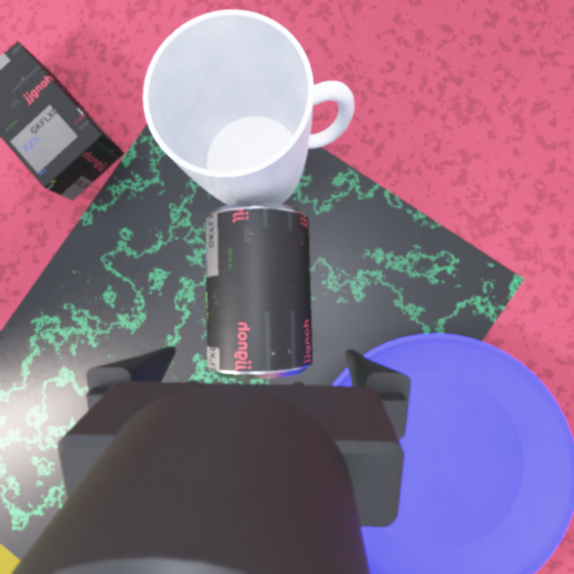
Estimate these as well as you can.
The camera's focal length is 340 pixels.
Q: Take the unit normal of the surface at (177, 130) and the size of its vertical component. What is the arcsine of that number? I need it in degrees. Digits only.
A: 3
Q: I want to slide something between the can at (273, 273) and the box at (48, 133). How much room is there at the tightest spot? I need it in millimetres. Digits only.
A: 112
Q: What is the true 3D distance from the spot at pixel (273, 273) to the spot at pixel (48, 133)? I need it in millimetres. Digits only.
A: 216
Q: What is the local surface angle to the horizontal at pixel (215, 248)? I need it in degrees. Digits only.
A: 41
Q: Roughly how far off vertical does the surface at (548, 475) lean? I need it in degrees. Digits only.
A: 67
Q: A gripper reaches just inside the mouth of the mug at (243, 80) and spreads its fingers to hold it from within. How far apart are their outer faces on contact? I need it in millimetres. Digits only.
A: 90
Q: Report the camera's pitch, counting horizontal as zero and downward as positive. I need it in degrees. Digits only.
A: 85
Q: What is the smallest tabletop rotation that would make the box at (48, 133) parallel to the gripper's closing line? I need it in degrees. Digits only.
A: 47
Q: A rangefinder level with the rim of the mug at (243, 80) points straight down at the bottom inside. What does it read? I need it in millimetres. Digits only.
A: 92
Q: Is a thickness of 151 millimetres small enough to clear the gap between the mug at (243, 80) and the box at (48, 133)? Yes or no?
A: No
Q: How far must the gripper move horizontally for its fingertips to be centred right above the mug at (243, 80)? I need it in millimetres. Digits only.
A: 141
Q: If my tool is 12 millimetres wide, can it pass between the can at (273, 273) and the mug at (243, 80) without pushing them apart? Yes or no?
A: No
